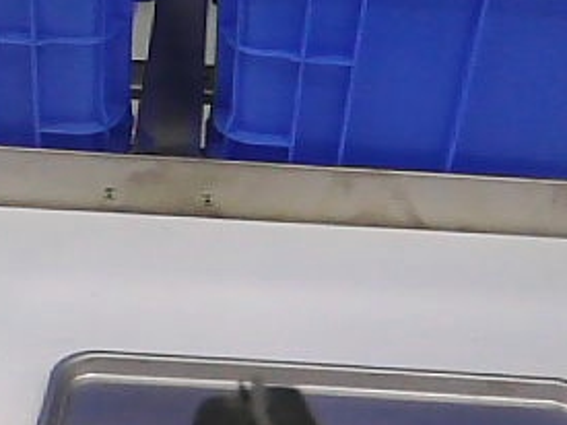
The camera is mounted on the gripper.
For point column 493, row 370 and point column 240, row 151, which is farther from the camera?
point column 240, row 151
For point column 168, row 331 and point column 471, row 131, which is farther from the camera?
point column 471, row 131
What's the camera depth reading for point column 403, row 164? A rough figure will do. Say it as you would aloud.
sixty centimetres
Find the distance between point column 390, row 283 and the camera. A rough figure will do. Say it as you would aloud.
fifty-four centimetres
